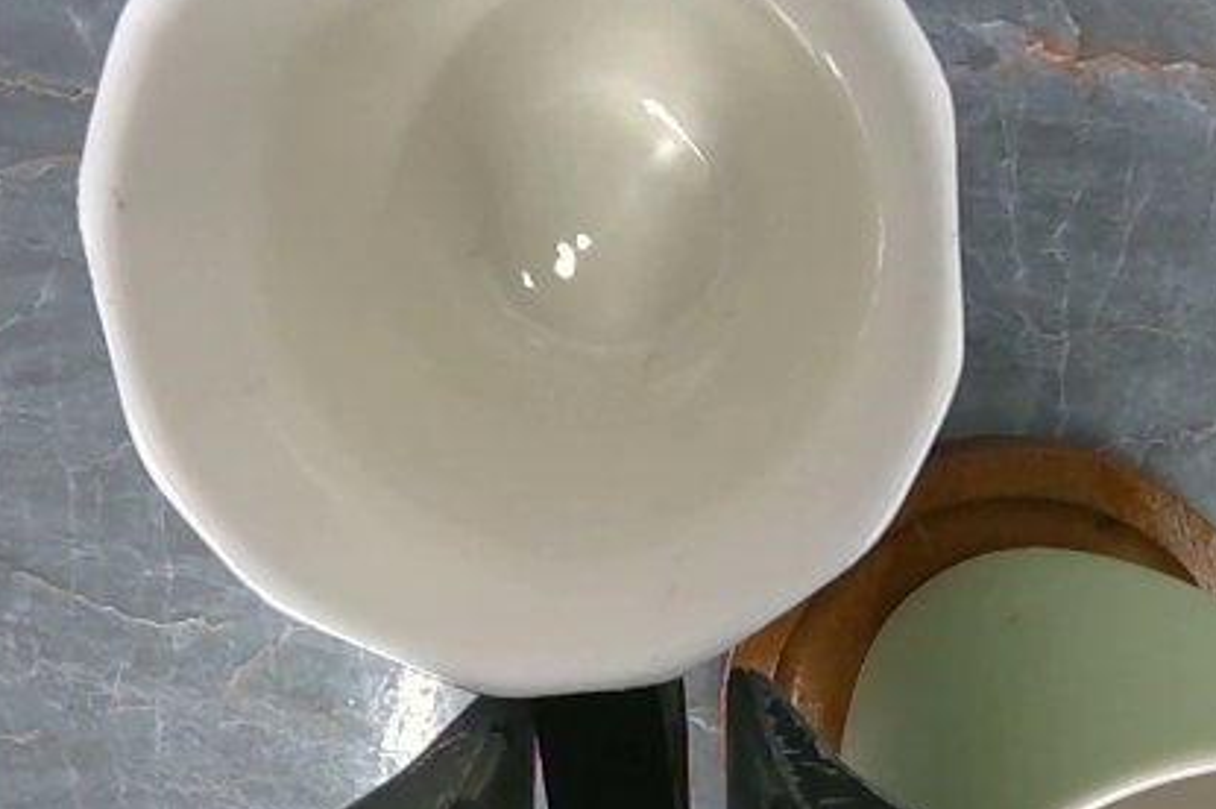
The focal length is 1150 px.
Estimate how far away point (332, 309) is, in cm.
14.8
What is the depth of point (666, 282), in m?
0.209
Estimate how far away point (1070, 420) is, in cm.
22.2
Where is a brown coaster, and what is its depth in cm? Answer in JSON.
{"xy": [985, 496], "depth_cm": 21.6}
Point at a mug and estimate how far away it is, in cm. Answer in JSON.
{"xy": [517, 183], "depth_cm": 20.5}
